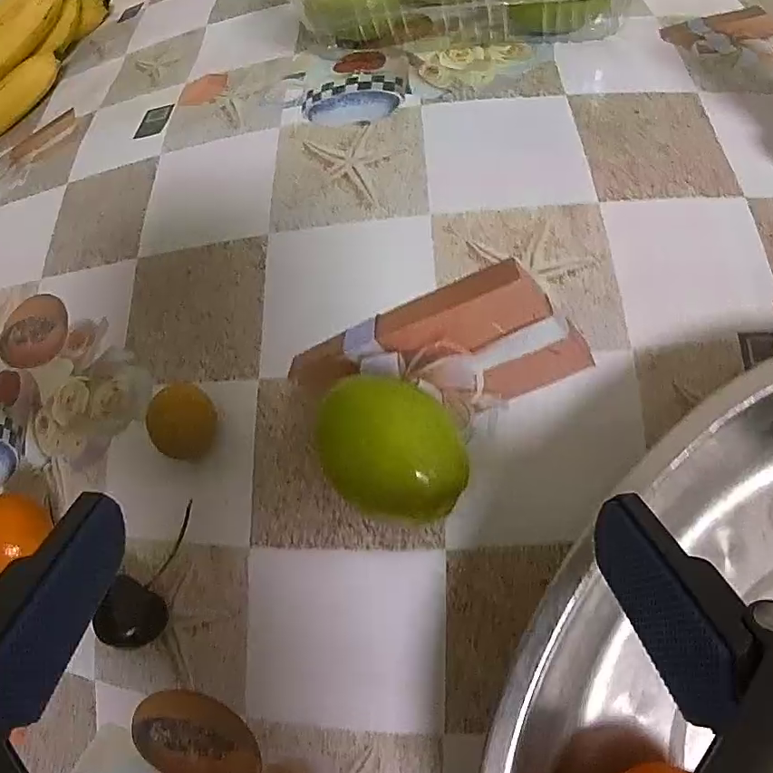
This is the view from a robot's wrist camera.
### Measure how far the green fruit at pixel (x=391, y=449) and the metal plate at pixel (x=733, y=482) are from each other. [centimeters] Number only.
11.0

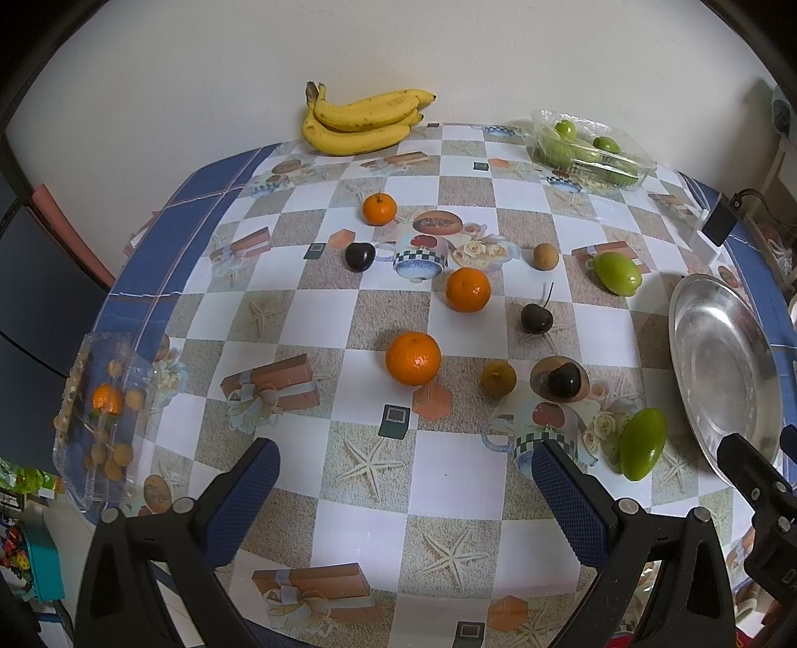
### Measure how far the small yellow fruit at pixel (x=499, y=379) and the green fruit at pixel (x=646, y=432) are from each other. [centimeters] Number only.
12.4

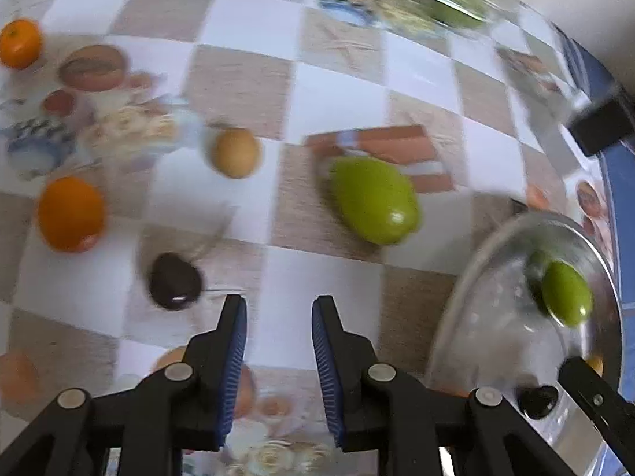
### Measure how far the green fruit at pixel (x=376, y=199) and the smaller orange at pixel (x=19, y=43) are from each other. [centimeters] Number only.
24.1

